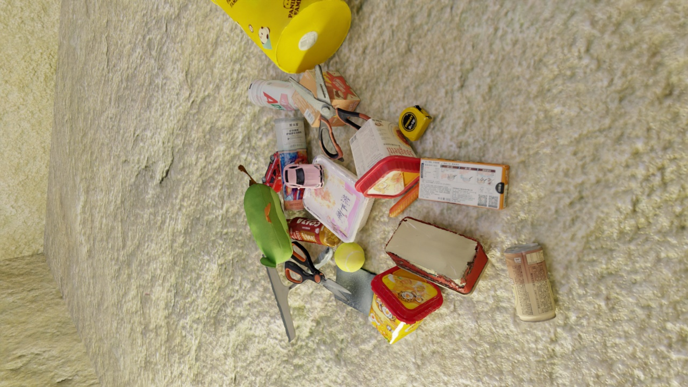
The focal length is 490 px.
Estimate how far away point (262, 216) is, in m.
1.107
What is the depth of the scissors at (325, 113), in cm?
97.8
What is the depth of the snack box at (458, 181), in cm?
85.1
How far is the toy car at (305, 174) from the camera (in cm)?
107.5
